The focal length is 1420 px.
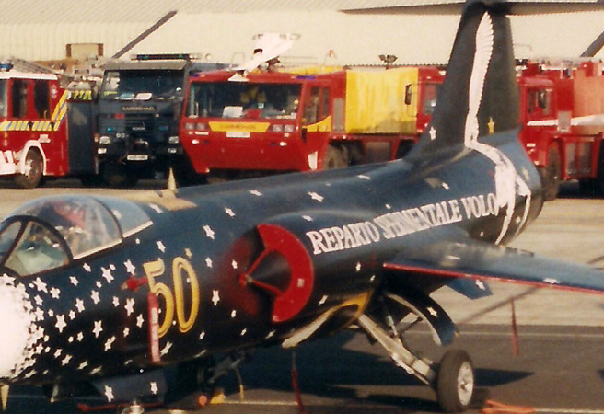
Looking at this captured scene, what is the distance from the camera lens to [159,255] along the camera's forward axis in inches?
453

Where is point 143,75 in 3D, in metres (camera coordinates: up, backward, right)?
(3.62, -39.34, -4.38)

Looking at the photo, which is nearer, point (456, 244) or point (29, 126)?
point (456, 244)

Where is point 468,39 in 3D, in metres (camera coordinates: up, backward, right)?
(2.04, -17.49, 2.02)

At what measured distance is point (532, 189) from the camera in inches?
673

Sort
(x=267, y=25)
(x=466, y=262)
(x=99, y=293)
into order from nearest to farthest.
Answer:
(x=99, y=293), (x=466, y=262), (x=267, y=25)

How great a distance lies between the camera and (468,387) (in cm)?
1387

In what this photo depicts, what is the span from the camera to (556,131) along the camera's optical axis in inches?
1397

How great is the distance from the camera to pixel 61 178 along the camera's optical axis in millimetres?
41250

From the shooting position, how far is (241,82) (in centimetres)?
3593

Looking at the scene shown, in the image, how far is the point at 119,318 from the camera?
35.9ft

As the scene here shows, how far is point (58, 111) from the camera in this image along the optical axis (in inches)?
1547

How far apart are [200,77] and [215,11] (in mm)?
38001

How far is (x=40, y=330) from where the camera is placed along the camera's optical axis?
10319mm

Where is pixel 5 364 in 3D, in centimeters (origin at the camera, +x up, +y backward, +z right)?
(-113, -1009, -212)

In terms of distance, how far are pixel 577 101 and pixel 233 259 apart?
83.4 feet

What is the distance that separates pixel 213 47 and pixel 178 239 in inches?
2325

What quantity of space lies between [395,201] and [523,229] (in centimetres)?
323

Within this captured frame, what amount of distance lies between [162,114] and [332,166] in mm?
5304

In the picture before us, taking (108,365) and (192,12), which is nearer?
(108,365)

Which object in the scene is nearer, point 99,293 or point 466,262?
point 99,293

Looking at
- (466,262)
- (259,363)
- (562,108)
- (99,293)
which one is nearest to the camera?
(99,293)

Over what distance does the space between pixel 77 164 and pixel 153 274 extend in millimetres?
30091
